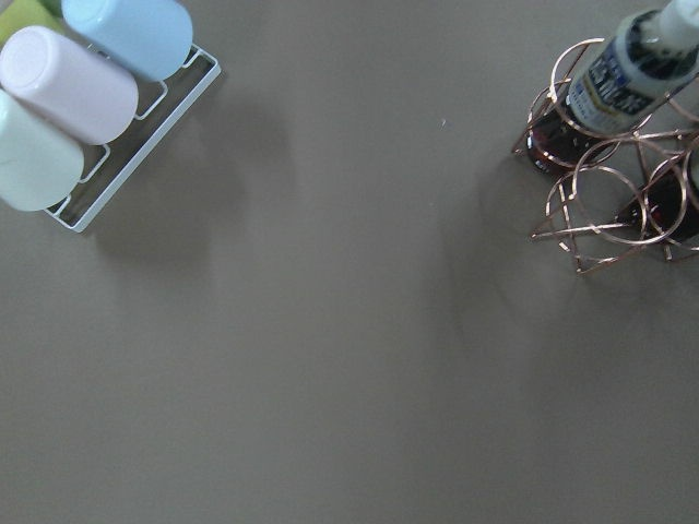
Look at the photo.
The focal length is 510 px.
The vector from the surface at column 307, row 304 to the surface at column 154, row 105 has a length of 268 millimeters.
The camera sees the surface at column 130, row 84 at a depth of 440 millimeters.
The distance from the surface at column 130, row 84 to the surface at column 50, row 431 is 322 millimeters.
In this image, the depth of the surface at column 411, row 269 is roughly 491 millimeters.
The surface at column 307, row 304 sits 487 millimeters from the camera.
